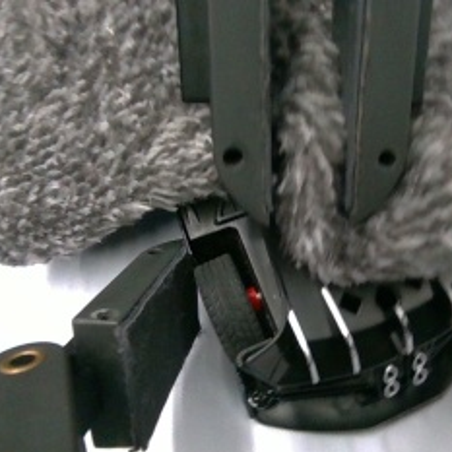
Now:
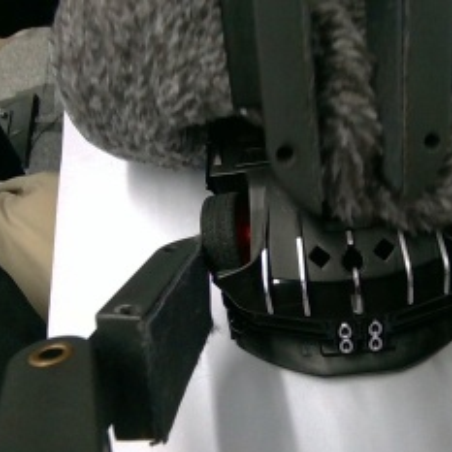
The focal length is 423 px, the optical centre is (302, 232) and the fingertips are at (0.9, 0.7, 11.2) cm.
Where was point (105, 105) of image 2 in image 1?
[11, 98]
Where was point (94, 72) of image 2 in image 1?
[10, 64]
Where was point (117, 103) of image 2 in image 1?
[33, 99]
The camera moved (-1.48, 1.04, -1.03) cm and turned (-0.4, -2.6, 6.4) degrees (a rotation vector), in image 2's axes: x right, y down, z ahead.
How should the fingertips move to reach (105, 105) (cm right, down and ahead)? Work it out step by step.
In image 1: (11, 98)
Lens distortion: small
Corrected for the turn = (11, 98) rotated by (0.4, 2.6, -6.4) degrees = (25, 130)
Disparity in x = 25 - 105 = -80 px
Pixels from centre = 25 - 302 = -277 px
Depth = (focal length * move right - pixels from centre * move ahead) / disparity = (423 * (-1.48) - (-277) * (-1.03)) / (-80) = (-626.04 - 285.31) / (-80) = -911.35 / (-80) = 11.4 cm
Right of the camera = (x - centre x) * depth / focal length = (105 - 302) * 11.4 / 423 = -5.3 cm
Down from the camera = (y - centre y) * depth / focal length = (105 - 232) * 11.4 / 423 = -3.4 cm
Offset = (right, down, depth) - fingertips = (-5.3, -3.4, 11.4) - (0.9, 0.7, 11.2) = (-6.2, -4.1, 0.2) cm
Between the fingers? no
